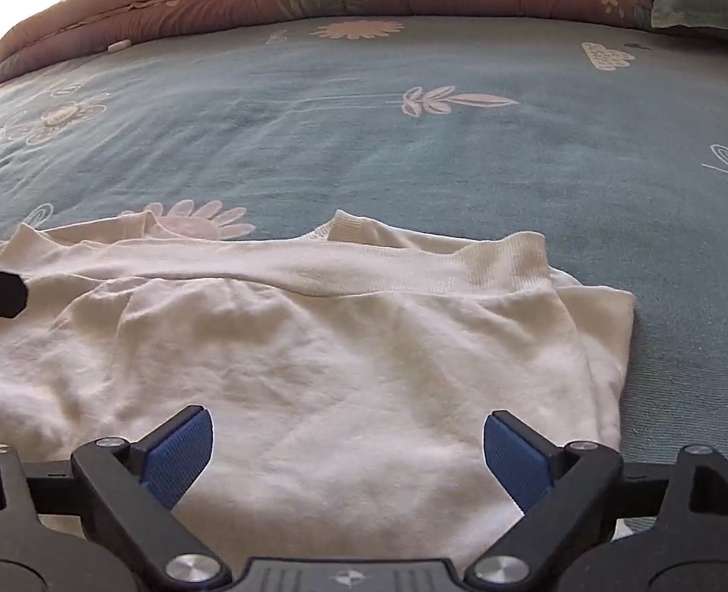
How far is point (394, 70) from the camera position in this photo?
571 mm

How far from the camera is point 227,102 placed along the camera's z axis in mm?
546

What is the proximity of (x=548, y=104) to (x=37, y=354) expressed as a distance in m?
0.464

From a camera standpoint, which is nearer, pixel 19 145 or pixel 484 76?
pixel 484 76

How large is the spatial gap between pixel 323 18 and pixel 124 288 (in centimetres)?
81.0

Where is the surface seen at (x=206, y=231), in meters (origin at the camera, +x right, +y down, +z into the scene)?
(-0.107, -0.044, 0.344)

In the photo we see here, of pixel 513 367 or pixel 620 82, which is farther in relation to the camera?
pixel 620 82

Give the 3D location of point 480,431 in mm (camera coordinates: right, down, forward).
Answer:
(42, 48, 181)

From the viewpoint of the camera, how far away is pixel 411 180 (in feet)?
1.196

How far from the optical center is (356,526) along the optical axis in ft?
0.527

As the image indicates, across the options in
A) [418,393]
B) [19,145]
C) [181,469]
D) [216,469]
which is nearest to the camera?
[181,469]

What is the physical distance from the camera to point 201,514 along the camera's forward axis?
0.169 meters

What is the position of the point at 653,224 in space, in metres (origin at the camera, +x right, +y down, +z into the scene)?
(0.184, -0.045, 0.294)

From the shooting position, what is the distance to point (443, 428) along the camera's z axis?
0.615 feet

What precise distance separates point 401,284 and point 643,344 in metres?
0.122

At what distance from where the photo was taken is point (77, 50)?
104.4 centimetres

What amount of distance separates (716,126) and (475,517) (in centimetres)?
46.2

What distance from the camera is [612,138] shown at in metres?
0.394

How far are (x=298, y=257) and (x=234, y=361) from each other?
7.3 centimetres

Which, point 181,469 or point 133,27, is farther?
point 133,27

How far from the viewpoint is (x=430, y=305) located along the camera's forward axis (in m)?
0.236

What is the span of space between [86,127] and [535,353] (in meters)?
0.602

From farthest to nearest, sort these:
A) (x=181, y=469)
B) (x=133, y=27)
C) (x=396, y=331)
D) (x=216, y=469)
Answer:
(x=133, y=27) → (x=396, y=331) → (x=216, y=469) → (x=181, y=469)
